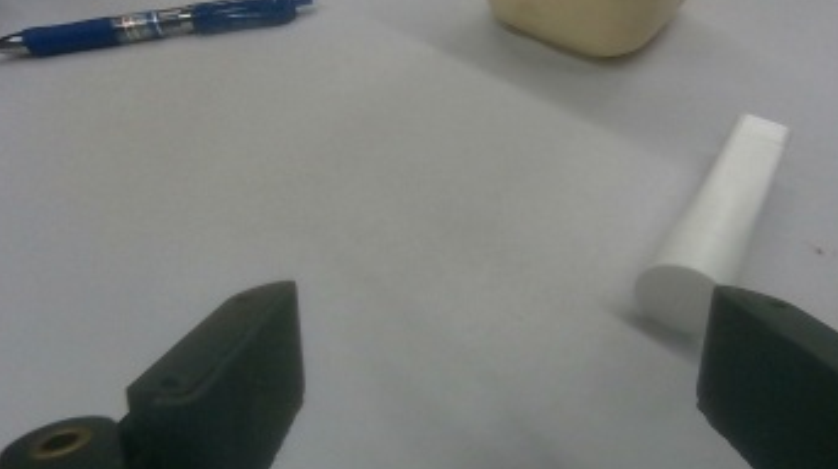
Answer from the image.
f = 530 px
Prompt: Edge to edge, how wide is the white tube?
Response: 0.020 meters

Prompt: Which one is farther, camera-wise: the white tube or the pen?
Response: the pen

